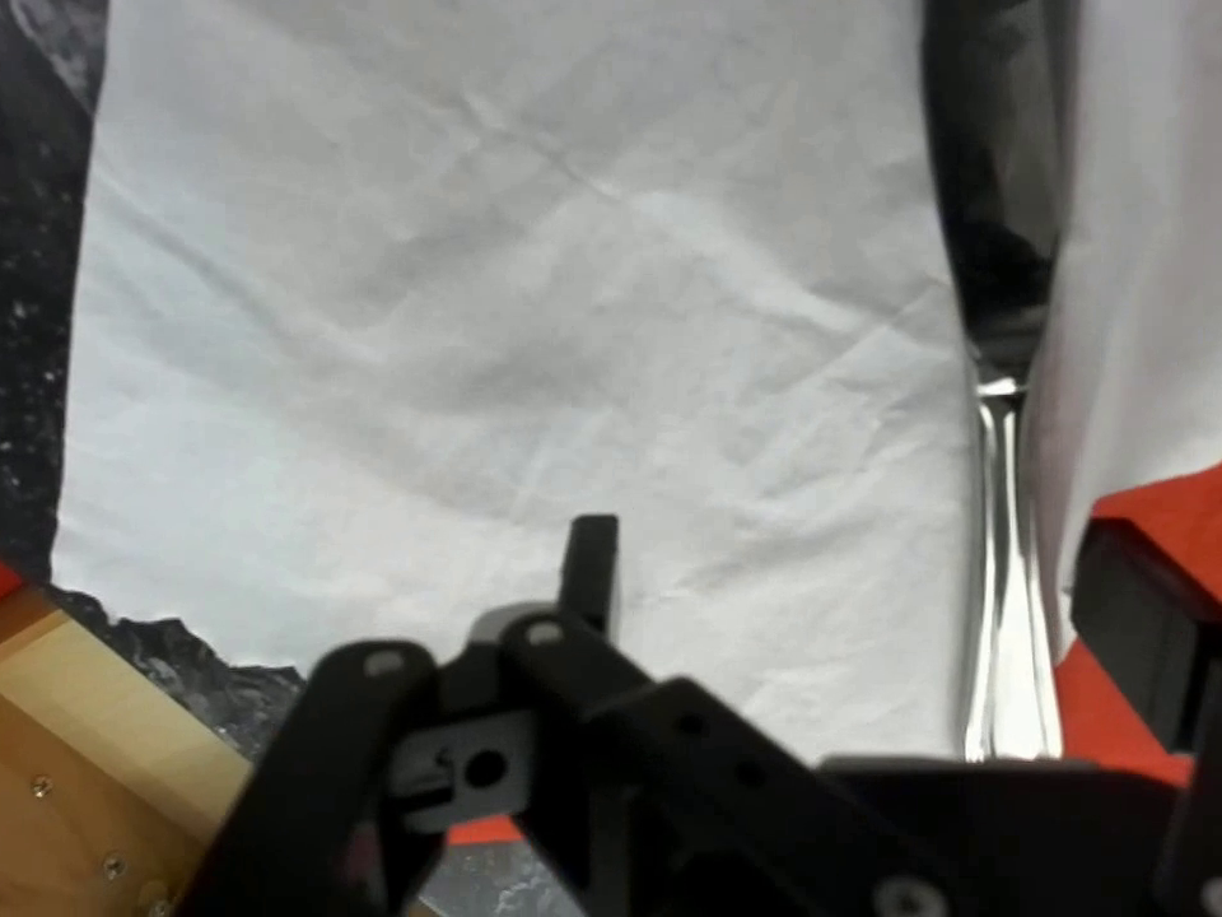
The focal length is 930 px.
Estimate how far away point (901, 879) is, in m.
0.071
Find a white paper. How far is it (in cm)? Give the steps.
Position in the image: (512, 259)
Endpoints: (70, 378), (965, 378)
Size in the image = 965 - 70 = 895 px
True size: about 15.8 cm
Distance from the camera = focal length * true size / size in the image = 930 * 15.8 / 895 = 16.4 cm
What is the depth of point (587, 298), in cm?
15.6
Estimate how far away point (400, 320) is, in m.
0.159
